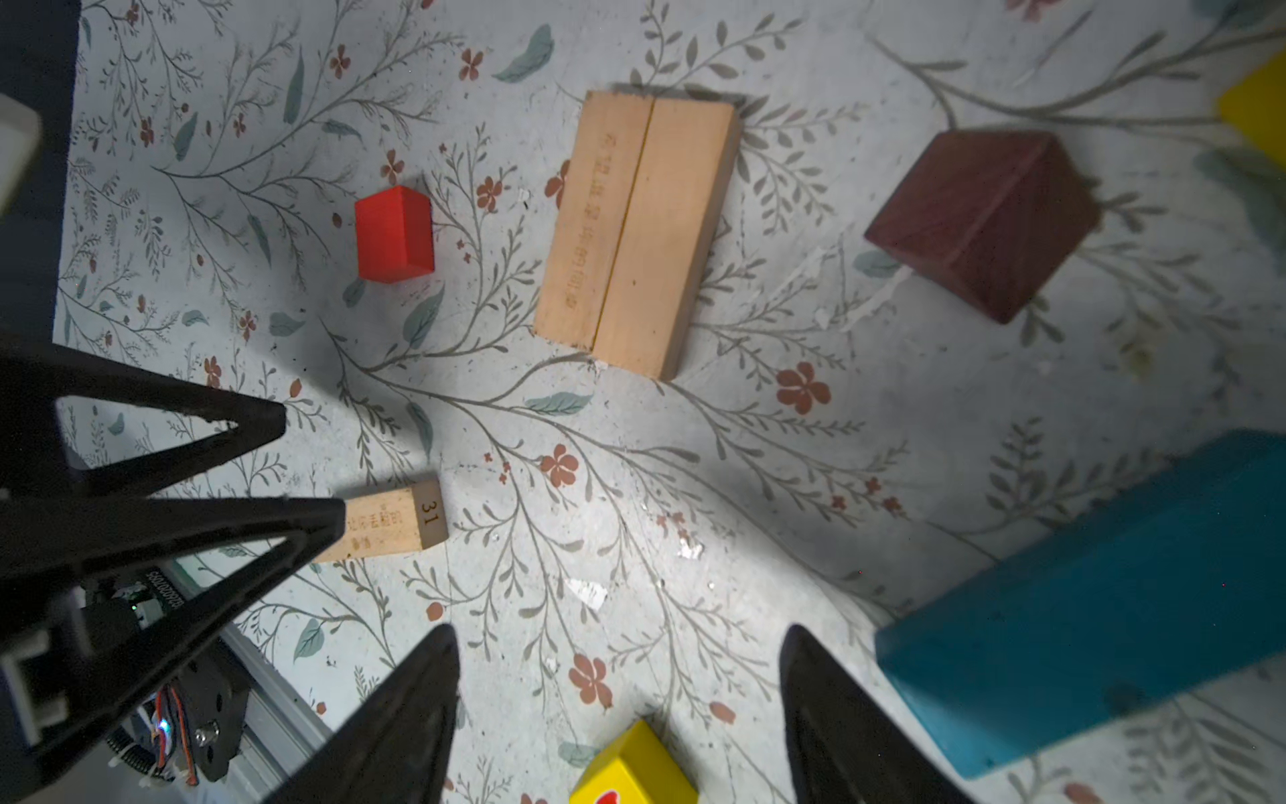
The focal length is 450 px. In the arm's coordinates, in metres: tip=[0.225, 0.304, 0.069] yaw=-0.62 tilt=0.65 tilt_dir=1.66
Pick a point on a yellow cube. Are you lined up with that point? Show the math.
Yellow cube: pixel (631, 774)
Where the gripper would land if lowered vertically: (694, 559)
Gap right in the image ~ -0.015 m
Gap up in the image ~ -0.060 m
Image right, in the arm's axes = (cos(yaw), sin(yaw)) = (cos(-0.62), sin(-0.62)) = (0.814, -0.581)
Image up, in the arm's axes = (-sin(yaw), cos(yaw)) = (0.581, 0.814)
Move = gap right * image right + gap up * image up = -0.015 * (0.814, -0.581) + (-0.060) * (0.581, 0.814) = (-0.047, -0.040) m
Goal = tip + move = (0.225, 0.304) + (-0.047, -0.040) = (0.178, 0.264) m
Length of the move = sqrt((-0.047)**2 + (-0.040)**2) = 0.062 m
Lined up (within 0.02 m)? 0.062 >= 0.02, so no
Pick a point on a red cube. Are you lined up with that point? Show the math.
Red cube: pixel (395, 219)
Where the gripper would land if lowered vertically: (694, 559)
Gap right in the image ~ -0.116 m
Gap up in the image ~ 0.116 m
Image right, in the arm's axes = (cos(yaw), sin(yaw)) = (cos(-0.62), sin(-0.62)) = (0.814, -0.581)
Image up, in the arm's axes = (-sin(yaw), cos(yaw)) = (0.581, 0.814)
Move = gap right * image right + gap up * image up = -0.116 * (0.814, -0.581) + 0.116 * (0.581, 0.814) = (-0.027, 0.162) m
Goal = tip + move = (0.225, 0.304) + (-0.027, 0.162) = (0.198, 0.466) m
Length of the move = sqrt((-0.027)**2 + 0.162**2) = 0.164 m
Lined up (within 0.02 m)? 0.164 >= 0.02, so no
